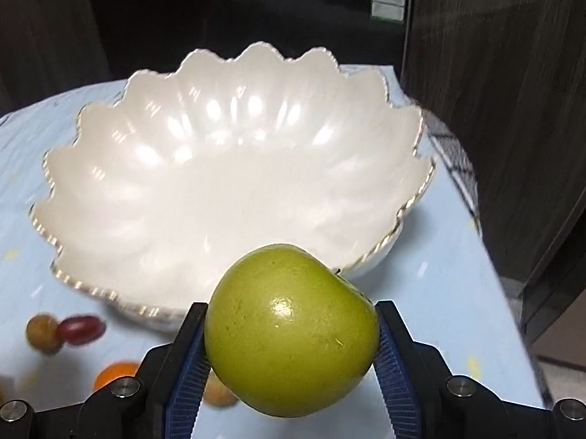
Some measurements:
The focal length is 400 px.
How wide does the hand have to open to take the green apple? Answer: roughly 0.043 m
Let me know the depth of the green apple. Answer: roughly 0.086 m
